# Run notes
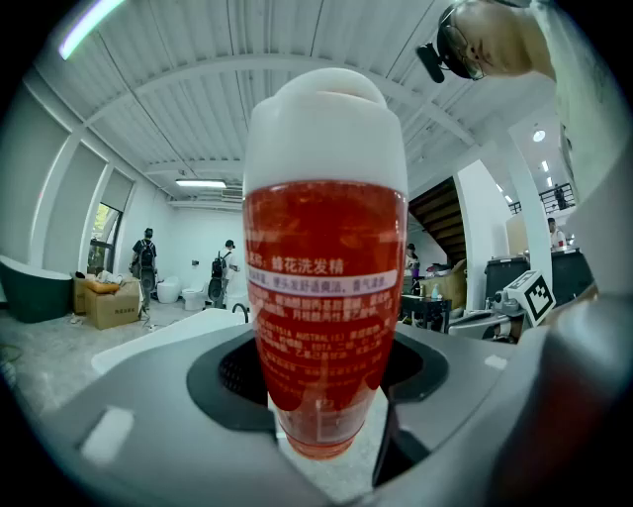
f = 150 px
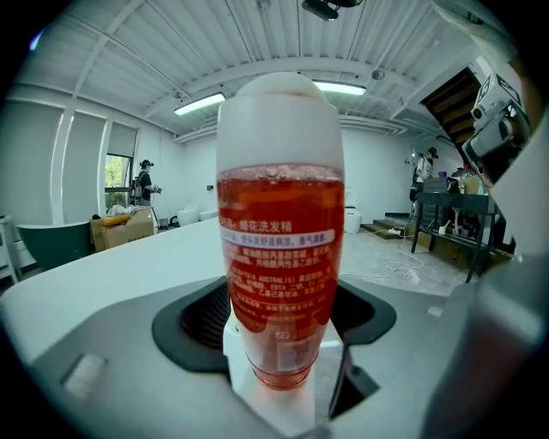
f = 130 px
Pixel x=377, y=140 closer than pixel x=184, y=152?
Yes
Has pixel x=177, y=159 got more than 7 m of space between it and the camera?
No
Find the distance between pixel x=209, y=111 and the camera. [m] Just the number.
2.29
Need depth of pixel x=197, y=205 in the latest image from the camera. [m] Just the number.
3.36
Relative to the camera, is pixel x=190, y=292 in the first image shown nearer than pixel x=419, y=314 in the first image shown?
No
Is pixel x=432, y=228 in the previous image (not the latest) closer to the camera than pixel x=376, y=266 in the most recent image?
No
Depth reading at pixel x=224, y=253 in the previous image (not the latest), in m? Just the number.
2.80
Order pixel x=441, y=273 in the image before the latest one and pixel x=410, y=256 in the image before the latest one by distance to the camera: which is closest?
pixel x=441, y=273 in the image before the latest one
